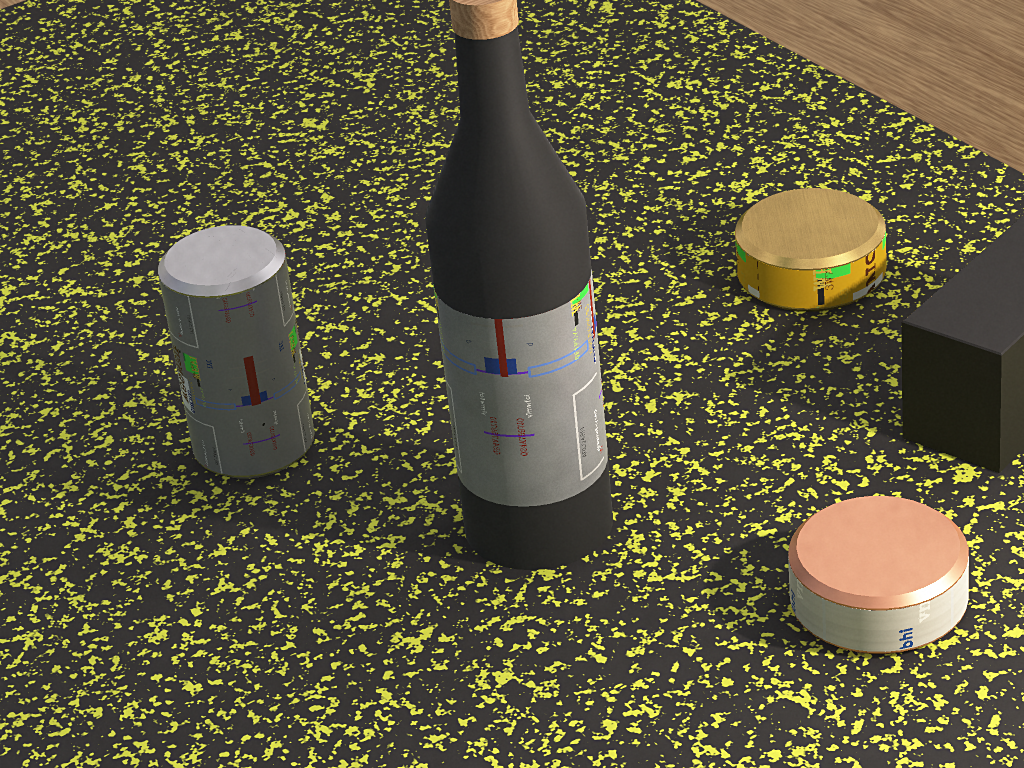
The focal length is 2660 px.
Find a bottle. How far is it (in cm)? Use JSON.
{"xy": [516, 315], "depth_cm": 123.8}
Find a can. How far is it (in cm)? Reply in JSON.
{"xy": [237, 350], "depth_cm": 135.9}
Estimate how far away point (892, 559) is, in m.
1.250
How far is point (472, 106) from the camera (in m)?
1.204
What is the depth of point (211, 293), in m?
1.340
